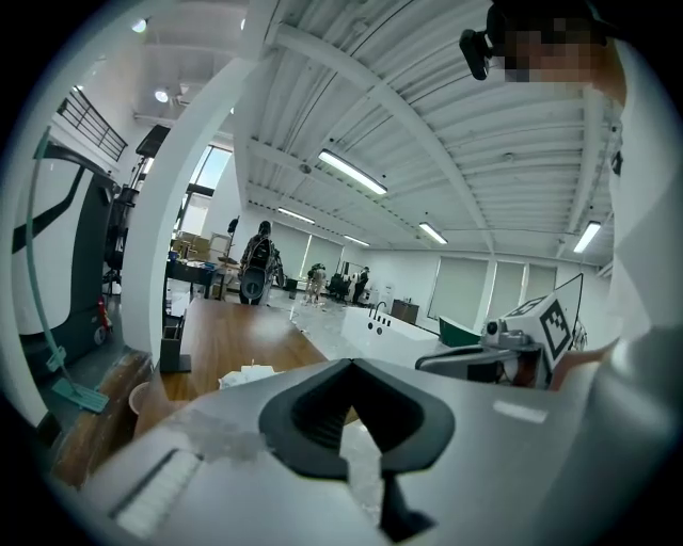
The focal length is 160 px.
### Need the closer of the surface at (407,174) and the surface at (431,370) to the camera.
the surface at (431,370)

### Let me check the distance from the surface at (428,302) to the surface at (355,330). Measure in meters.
2.99 metres

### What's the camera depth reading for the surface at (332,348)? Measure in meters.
2.32 metres

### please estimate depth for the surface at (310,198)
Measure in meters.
4.01 metres

